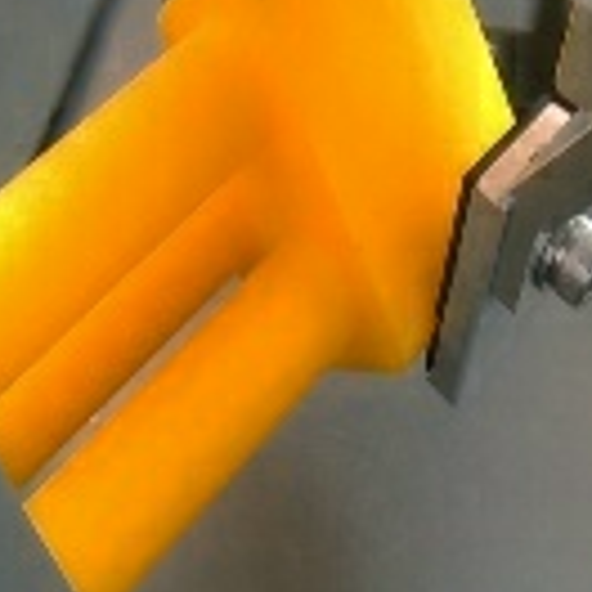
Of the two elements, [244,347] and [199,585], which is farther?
[199,585]

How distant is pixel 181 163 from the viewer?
115 millimetres

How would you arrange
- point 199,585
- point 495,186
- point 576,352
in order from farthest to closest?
1. point 576,352
2. point 199,585
3. point 495,186

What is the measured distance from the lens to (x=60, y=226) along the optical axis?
0.106m

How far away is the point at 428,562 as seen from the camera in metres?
0.224

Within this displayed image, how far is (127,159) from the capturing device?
4.37 inches

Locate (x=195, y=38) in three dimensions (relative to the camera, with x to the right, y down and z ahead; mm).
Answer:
(-17, -32, 119)

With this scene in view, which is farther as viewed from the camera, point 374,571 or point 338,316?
point 374,571

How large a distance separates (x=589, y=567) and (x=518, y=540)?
23 millimetres

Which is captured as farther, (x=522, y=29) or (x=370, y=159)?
(x=522, y=29)

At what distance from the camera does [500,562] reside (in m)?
0.224

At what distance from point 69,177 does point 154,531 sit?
0.143ft

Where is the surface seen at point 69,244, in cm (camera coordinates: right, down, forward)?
(-3.4, -0.6, 10.7)

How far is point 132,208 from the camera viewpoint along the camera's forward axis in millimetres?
111

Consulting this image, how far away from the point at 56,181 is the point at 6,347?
20 mm

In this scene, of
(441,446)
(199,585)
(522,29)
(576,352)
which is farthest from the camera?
(522,29)

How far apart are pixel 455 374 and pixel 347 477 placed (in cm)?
11.3

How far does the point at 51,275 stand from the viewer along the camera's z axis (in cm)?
10.6

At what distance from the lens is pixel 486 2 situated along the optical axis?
384 mm

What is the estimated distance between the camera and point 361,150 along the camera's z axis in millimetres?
123

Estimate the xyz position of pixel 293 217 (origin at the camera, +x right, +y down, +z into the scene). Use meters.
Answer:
(0.000, -0.010, 0.126)
